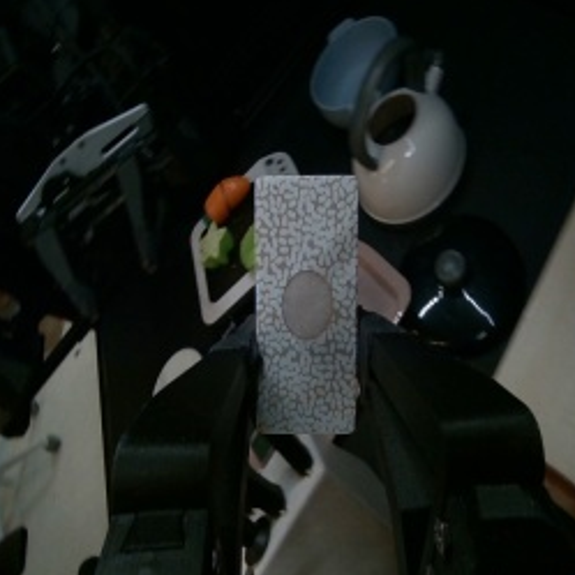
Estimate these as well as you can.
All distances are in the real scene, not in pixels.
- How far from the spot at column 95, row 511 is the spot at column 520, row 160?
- 65.9 centimetres.
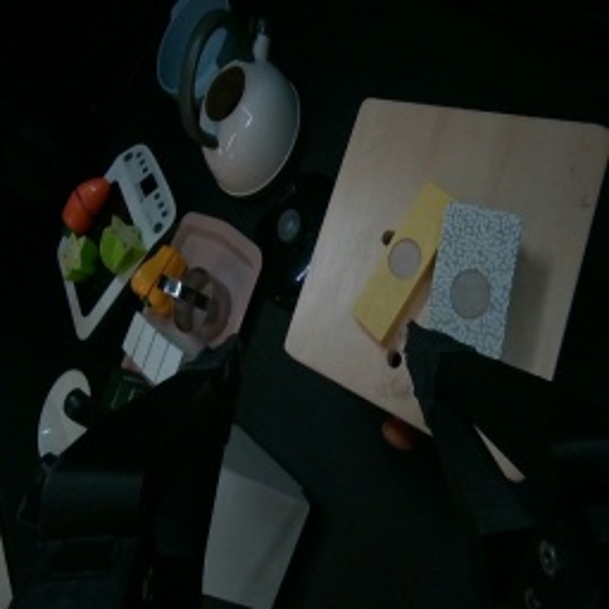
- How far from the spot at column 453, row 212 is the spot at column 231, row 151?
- 27.4 centimetres.
